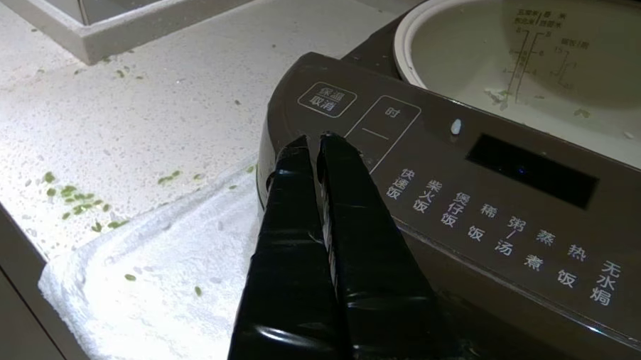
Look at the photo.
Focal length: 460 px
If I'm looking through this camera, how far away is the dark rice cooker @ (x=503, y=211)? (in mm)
approx. 163 mm

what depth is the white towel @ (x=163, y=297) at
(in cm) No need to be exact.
approx. 33 cm

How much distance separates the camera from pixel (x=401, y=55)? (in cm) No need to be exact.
approx. 28 cm

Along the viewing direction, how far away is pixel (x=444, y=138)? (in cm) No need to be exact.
approx. 19 cm

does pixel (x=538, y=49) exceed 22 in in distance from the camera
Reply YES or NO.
NO

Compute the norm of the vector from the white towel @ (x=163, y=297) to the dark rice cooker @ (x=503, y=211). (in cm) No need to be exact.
approx. 26 cm

